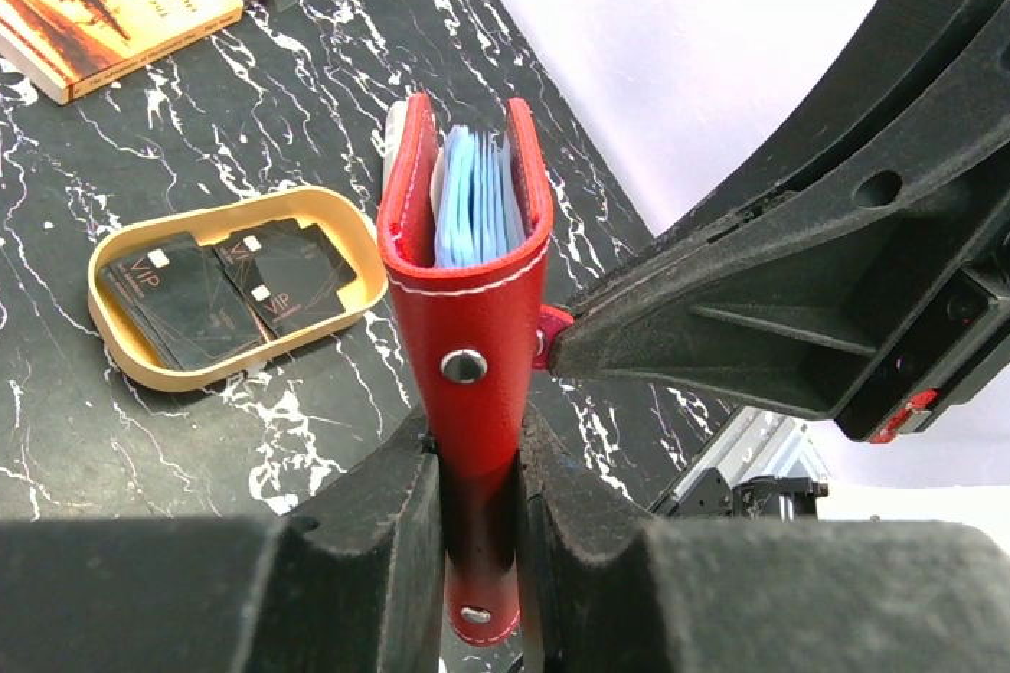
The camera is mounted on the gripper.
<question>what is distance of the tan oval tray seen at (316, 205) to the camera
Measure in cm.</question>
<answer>That's 47.1 centimeters.</answer>
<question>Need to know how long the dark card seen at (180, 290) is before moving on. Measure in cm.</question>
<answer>Estimated 8.5 centimeters.</answer>
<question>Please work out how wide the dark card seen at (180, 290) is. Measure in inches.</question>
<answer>About 2.1 inches across.</answer>
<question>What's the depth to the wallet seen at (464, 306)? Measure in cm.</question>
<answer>8.5 centimeters.</answer>
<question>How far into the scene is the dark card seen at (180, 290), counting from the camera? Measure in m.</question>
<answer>The camera is 0.390 meters from the dark card seen at (180, 290).</answer>
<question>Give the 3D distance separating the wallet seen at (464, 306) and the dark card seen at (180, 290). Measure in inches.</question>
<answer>roughly 14.2 inches</answer>
